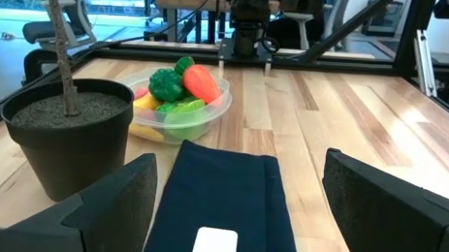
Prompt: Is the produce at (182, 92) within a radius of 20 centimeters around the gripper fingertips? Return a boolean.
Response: false

